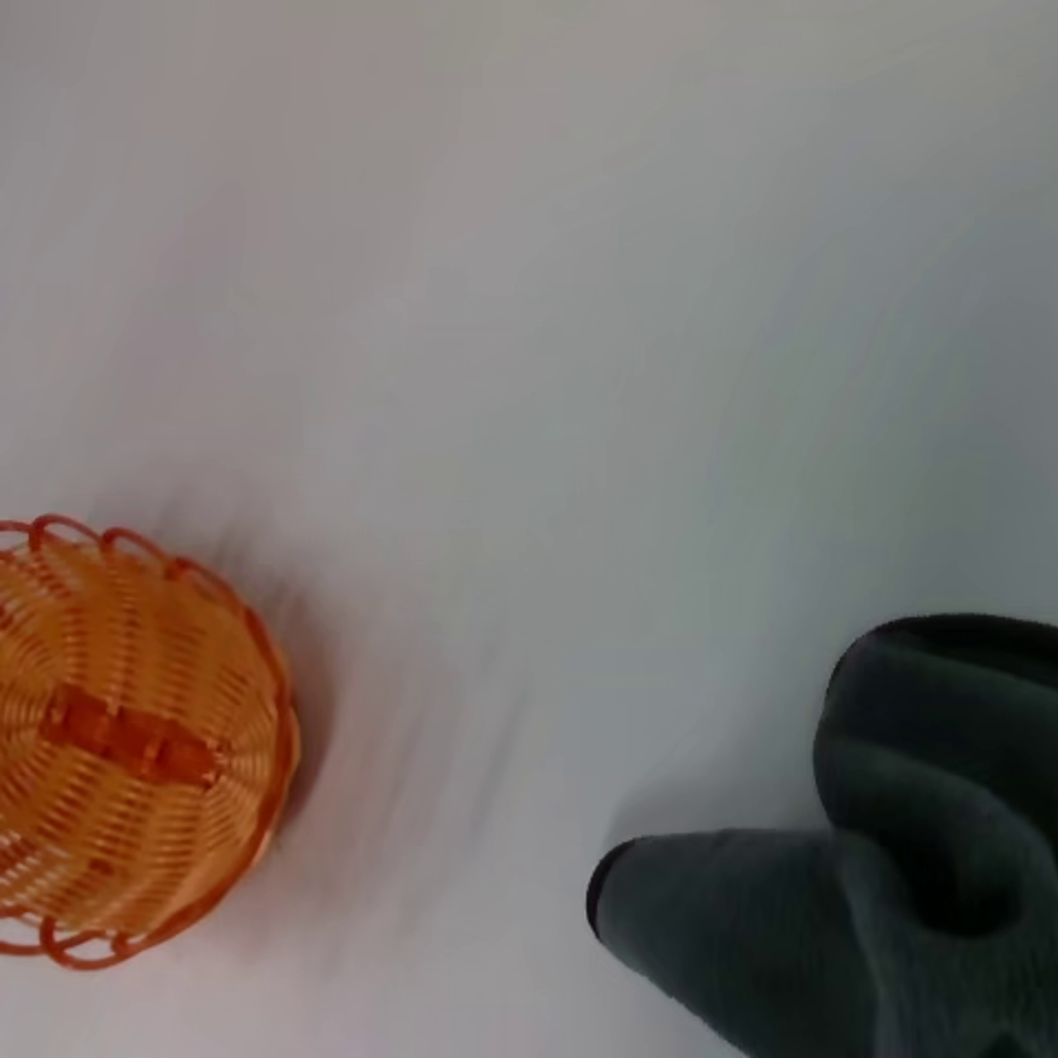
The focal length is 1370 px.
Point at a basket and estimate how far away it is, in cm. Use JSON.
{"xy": [148, 728], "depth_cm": 40.0}
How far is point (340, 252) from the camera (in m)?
0.42
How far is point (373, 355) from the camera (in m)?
0.41
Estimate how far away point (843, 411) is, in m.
0.38
